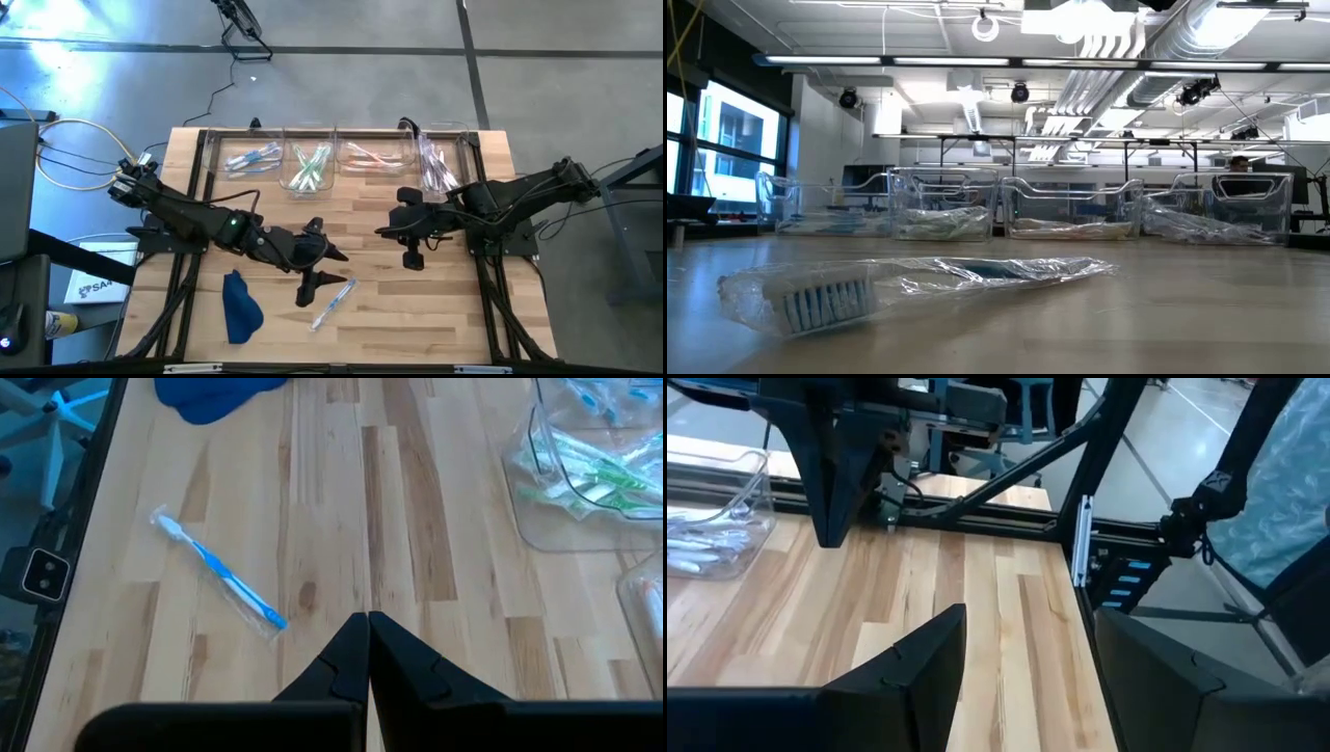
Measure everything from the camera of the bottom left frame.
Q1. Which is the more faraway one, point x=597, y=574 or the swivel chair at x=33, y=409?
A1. The swivel chair at x=33, y=409

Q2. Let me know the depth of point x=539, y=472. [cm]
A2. 39.0 cm

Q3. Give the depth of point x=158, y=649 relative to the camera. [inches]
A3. 13.8 in

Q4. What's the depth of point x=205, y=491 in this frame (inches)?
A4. 16.5 in

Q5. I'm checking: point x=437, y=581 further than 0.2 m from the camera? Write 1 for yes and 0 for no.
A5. 1

